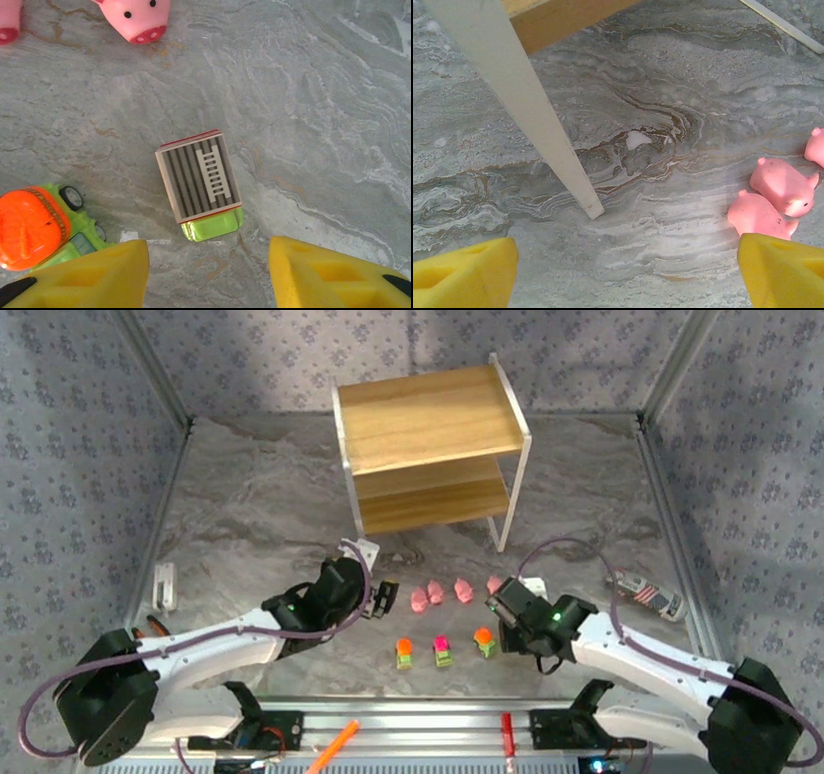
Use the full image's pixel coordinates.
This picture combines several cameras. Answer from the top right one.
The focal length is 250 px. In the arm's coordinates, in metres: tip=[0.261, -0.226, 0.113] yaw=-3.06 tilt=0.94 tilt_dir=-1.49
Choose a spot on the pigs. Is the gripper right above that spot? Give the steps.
Pigs: pixel (782, 185)
Where the gripper would land: (626, 267)
Gap right in the picture ≈ 0.110 m
Gap up in the picture ≈ 0.050 m
Picture right, in the arm's axes = (cos(yaw), sin(yaw)) = (cos(-3.06), sin(-3.06)) = (-0.997, -0.082)
Picture up, in the arm's axes = (-sin(yaw), cos(yaw)) = (0.082, -0.997)
Move = gap right × picture right + gap up × picture up = 0.110 × (-0.997, -0.082) + 0.050 × (0.082, -0.997) = (-0.106, -0.059) m
Target = tip + move = (0.261, -0.226) + (-0.106, -0.059) = (0.155, -0.285) m
Distance to move = √((-0.106)² + (-0.059)²) = 0.121 m
Lined up (within 0.02 m)? 0.121 ≥ 0.02, so no
